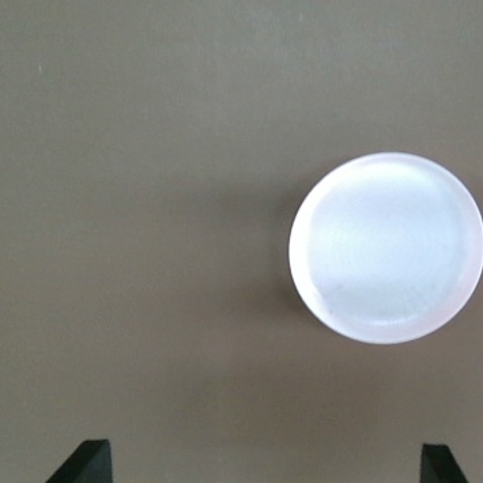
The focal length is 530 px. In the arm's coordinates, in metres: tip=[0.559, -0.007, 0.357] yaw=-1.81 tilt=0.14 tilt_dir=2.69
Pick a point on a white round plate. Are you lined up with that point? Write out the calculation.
White round plate: at (388, 238)
Going straight down, the gripper lands at: (300, 235)
Gap right in the image ~ 0.085 m
Gap up in the image ~ -0.006 m
Image right, in the arm's axes = (cos(yaw), sin(yaw)) = (cos(-1.81), sin(-1.81)) = (-0.237, -0.972)
Image up, in the arm's axes = (-sin(yaw), cos(yaw)) = (0.972, -0.237)
Move = gap right * image right + gap up * image up = 0.085 * (-0.237, -0.972) + (-0.006) * (0.972, -0.237) = (-0.026, -0.081) m
New position = tip + move = (0.559, -0.007) + (-0.026, -0.081) = (0.533, -0.088) m
Length of the move = sqrt((-0.026)**2 + (-0.081)**2) = 0.085 m
Lined up (within 0.02 m)? 0.085 >= 0.02, so no
